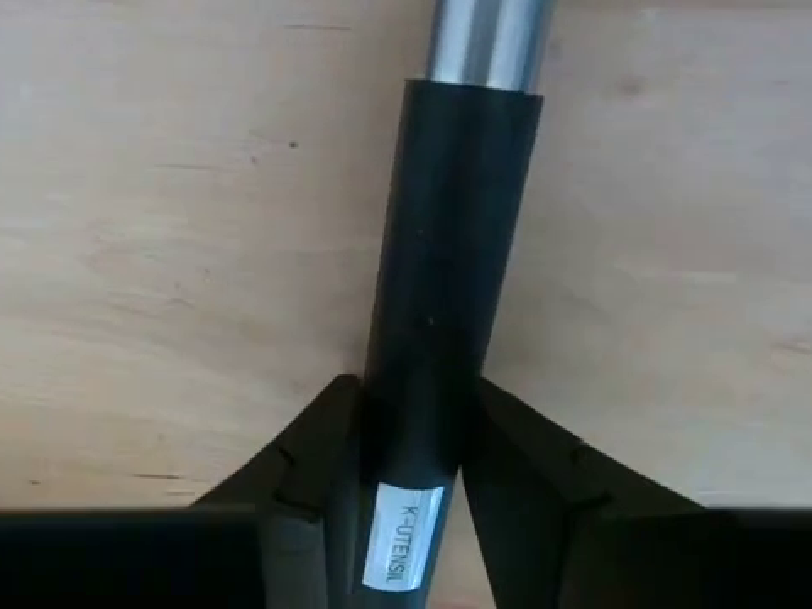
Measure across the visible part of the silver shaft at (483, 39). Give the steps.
Real size: about 1.4 cm
Opposite edges: (433, 34), (540, 46)
Apparent size = sqrt((540 - 433)^2 + (46 - 34)^2) = 108 px
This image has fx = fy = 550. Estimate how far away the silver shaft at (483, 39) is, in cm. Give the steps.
Depth = focal length * real size / apparent size = 550 * 1.4 / 108 = 7.1 cm
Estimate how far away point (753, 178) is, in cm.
8.7
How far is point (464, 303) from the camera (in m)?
0.081
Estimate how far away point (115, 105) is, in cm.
9.2
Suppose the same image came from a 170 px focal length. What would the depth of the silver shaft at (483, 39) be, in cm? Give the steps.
Depth = focal length * real size / apparent size = 170 * 1.4 / 108 = 2.2 cm
